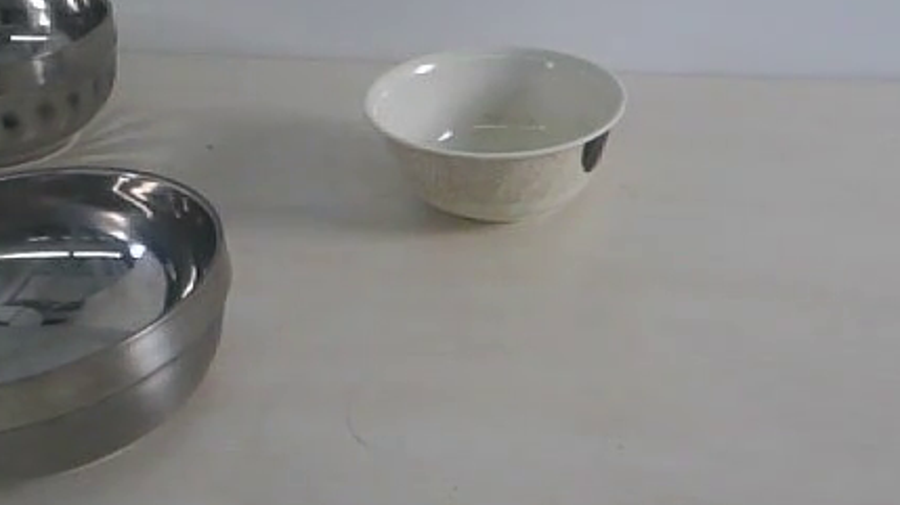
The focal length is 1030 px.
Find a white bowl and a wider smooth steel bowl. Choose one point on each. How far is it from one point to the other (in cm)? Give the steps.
White bowl: at (494, 130), depth ≈ 56.0 cm
Wider smooth steel bowl: at (55, 311), depth ≈ 40.6 cm
Difference in the image plane ≈ 18.3 cm
Depth difference = 56.0 − 40.6 = 15.4 cm
Distance = √(difference in the image plane² + depth difference²) = √(18.3² + 15.4²) = 23.9 cm
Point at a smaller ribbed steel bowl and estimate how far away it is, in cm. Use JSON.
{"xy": [15, 66], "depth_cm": 50.6}
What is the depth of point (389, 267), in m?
0.471
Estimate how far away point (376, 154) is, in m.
0.564
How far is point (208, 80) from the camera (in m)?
0.642
